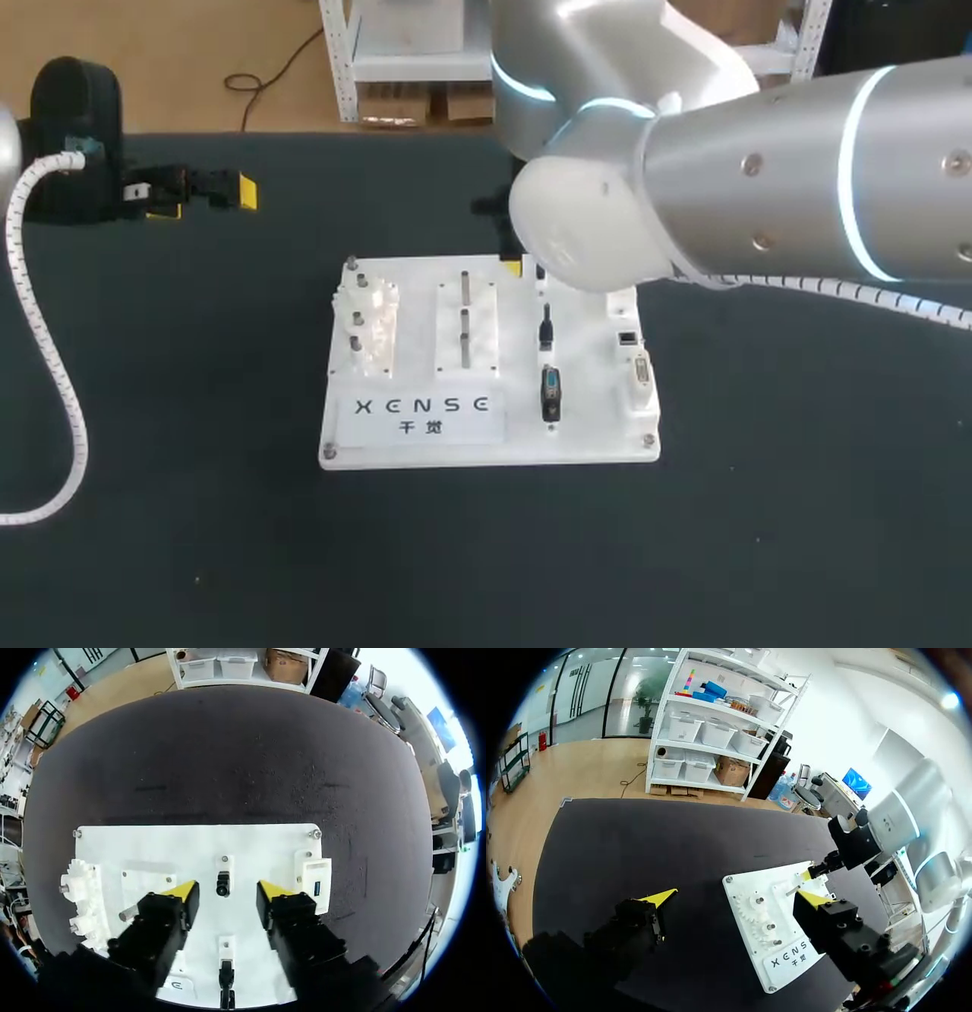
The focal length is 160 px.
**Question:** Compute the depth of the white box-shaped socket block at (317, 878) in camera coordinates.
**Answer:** 11.6cm, roughly.

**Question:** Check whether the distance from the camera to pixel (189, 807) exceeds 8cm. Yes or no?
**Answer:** Yes

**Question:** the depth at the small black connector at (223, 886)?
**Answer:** Somewhere near 9.1cm.

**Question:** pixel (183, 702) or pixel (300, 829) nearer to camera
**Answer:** Pixel (300, 829) is the nearer one.

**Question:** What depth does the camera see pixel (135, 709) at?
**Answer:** I'd estimate 17.3cm.

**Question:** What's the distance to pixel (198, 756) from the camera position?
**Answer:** Depth: 16.0cm.

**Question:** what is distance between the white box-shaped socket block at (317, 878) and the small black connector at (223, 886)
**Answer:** approx 8.0cm

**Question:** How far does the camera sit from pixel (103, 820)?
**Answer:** I'd estimate 14.7cm.

